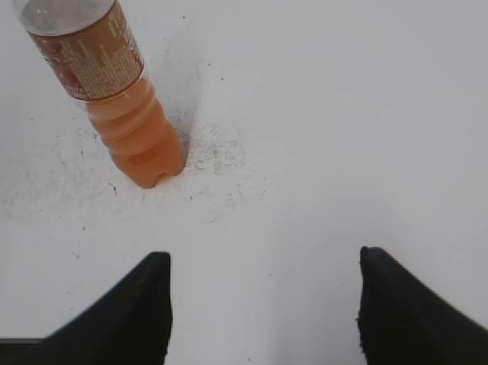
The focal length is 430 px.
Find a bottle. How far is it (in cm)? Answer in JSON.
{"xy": [84, 37], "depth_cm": 25.8}
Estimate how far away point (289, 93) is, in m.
0.439
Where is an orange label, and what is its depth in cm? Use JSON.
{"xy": [95, 60], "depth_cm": 27.2}
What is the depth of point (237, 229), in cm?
35.8
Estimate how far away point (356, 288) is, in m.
0.321
